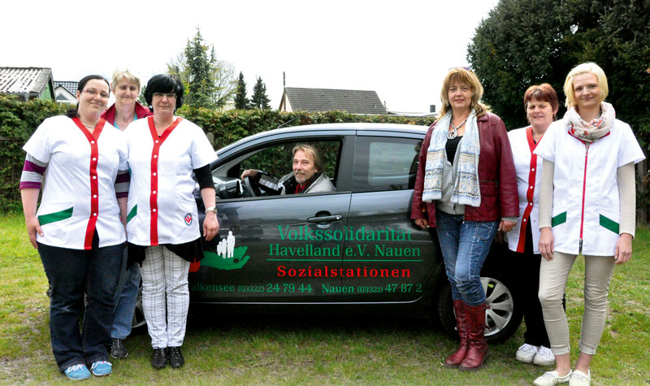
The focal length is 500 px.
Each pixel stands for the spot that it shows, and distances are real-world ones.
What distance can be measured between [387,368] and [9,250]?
572cm

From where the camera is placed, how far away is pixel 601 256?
2842 mm

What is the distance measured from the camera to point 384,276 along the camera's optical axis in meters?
3.49

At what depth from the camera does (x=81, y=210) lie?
9.93ft

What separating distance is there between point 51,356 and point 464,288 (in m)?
2.84

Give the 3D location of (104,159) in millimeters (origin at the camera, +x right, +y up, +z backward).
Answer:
(-1341, 202, -3064)

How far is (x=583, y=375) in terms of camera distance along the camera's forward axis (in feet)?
9.95

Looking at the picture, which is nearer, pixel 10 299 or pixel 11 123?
pixel 10 299

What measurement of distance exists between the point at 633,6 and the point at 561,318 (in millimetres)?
6736

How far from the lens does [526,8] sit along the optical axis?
361 inches

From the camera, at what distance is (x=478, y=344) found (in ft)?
10.9

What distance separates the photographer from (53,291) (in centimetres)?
309

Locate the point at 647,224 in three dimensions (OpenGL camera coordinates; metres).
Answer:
(5.51, -0.54, -8.60)

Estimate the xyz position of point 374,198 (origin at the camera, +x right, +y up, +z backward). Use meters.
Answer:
(0.34, -0.04, -3.48)

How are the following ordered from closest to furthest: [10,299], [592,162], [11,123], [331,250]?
[592,162]
[331,250]
[10,299]
[11,123]

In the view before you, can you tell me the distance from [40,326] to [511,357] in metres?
3.66

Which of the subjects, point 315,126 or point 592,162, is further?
point 315,126

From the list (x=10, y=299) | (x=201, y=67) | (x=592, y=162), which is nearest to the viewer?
(x=592, y=162)

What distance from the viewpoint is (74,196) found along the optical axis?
3012 millimetres

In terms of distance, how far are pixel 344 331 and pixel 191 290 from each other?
1.26 meters

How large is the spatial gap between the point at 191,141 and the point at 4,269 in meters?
4.14

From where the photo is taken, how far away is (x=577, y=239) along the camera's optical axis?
9.39 feet

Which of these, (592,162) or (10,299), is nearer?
(592,162)
